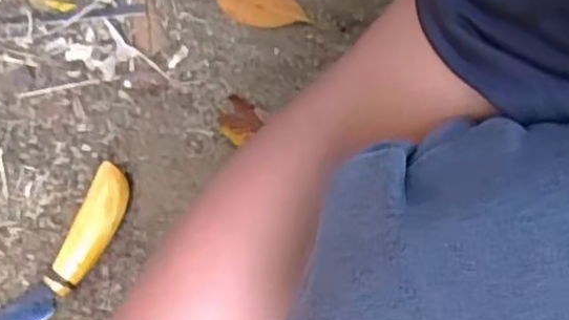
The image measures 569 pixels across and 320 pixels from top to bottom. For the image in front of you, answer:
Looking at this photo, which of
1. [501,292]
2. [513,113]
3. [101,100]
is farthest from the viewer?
[101,100]

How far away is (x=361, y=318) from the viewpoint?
0.18 m

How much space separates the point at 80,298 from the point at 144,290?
0.31 m

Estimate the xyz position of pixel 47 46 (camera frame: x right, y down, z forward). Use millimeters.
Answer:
(-218, -105, 706)

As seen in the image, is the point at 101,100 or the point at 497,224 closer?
the point at 497,224

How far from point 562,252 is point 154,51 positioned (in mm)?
593

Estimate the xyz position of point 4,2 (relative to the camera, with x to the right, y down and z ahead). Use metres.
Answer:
(-0.258, -0.146, 0.708)

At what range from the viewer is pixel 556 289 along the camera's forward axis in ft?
0.54

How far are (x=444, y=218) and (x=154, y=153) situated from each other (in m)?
0.52

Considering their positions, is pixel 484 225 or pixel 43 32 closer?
pixel 484 225

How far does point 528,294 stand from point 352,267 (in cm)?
4.7

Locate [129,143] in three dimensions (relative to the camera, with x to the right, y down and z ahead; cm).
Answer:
(-13.9, -1.5, 68.6)

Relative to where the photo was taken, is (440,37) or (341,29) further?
(341,29)

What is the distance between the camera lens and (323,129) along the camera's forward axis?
316mm

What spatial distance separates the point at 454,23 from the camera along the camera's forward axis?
0.26 meters

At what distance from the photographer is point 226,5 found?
750 mm

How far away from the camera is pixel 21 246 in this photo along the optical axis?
2.104 feet

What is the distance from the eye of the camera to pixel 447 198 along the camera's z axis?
0.644ft

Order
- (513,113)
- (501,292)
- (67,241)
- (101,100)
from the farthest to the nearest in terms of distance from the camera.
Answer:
(101,100) > (67,241) > (513,113) > (501,292)

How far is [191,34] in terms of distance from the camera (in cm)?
73.6

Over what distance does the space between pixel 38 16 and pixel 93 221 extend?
215 millimetres

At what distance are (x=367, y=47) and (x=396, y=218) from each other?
0.439 ft

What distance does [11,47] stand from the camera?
701 millimetres
